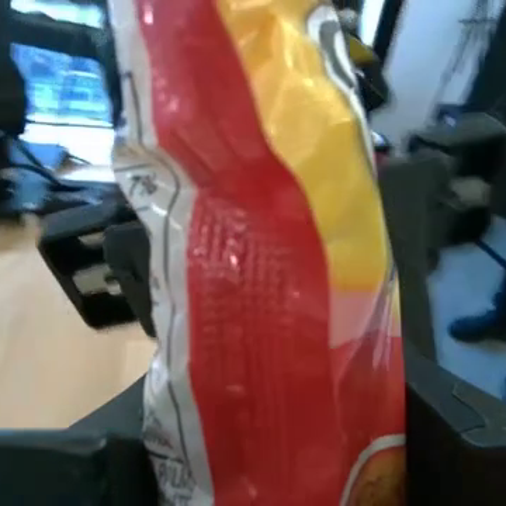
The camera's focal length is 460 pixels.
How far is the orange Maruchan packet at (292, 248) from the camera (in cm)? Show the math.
Real size ≈ 3.4 cm
Opposite edges: (151, 264), (386, 238)
Apparent size = √((386 − 151)² + (264 − 238)²) = 236 px
Depth = focal length × real size / apparent size = 460 × 3.4 / 236 = 6.6 cm
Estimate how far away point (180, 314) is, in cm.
6.3
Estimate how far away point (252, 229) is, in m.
0.062
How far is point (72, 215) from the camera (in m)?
0.183
